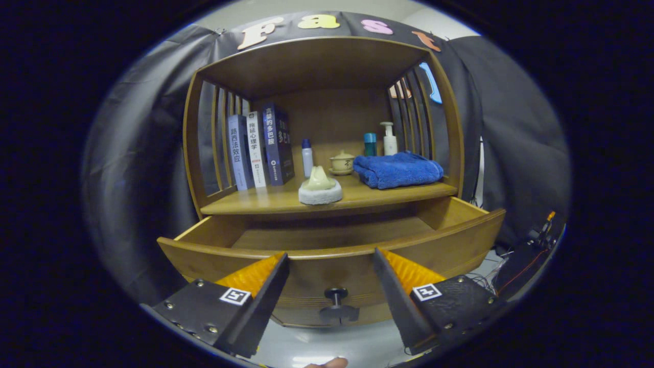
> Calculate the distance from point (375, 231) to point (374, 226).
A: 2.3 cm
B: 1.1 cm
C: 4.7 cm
A
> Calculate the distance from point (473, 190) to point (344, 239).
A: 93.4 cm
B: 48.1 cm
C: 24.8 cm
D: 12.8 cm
A
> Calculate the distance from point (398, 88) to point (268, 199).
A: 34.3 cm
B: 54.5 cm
B
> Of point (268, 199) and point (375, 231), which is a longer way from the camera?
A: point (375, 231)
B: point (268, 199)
A
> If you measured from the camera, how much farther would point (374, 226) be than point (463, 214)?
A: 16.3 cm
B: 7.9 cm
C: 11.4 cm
A
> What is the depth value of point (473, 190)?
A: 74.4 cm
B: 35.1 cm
A
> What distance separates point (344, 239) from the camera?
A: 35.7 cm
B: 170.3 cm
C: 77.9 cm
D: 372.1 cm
A
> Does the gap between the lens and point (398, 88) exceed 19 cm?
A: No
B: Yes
B
